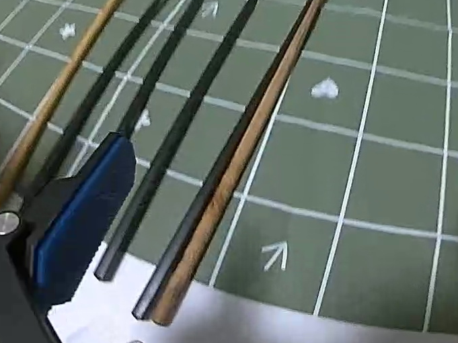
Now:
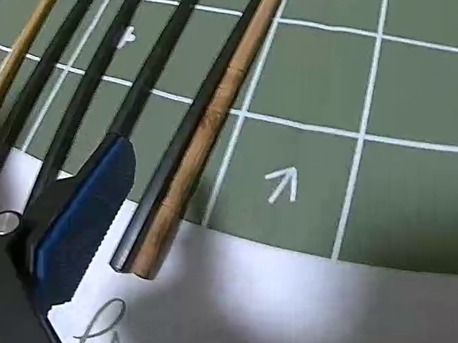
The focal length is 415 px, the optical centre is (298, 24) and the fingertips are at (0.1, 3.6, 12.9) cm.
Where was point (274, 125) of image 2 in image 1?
[270, 208]
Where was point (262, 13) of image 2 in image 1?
[262, 109]
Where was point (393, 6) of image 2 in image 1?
[374, 107]
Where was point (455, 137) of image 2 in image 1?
[419, 223]
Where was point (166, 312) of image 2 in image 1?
out of view
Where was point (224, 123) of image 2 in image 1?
[228, 204]
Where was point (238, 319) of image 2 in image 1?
out of view
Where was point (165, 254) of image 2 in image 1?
[179, 305]
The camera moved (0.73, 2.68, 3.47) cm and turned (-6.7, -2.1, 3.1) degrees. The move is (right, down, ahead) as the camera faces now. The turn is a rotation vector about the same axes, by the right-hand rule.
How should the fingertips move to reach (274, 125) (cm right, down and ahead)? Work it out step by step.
In image 1: (270, 208)
Lens distortion: too large to triangulate
Depth ≈ 16.0 cm
Right of the camera = (x − centre x) × depth ÷ focal length = (274 − 298) × 16.0 ÷ 415 = -0.9 cm
Down from the camera = (y − centre y) × depth ÷ focal length = (125 − 24) × 16.0 ÷ 415 = 3.9 cm
Offset = (right, down, depth) − fingertips = (-0.9, 3.9, 16.0) − (0.1, 3.6, 12.9) = (-1.0, 0.3, 3.1) cm
Between the fingers? no
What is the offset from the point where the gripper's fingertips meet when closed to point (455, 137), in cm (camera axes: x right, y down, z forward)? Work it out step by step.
In image 1: (419, 223)
Lens distortion: too large to triangulate
Depth ≈ 15.1 cm
Right of the camera ≈ 6.2 cm
Down from the camera ≈ 4.5 cm
Offset = (right, down, depth) − fingertips = (6.2, 4.5, 15.1) − (0.1, 3.6, 12.9) = (6.1, 0.9, 2.2) cm
Between the fingers? no
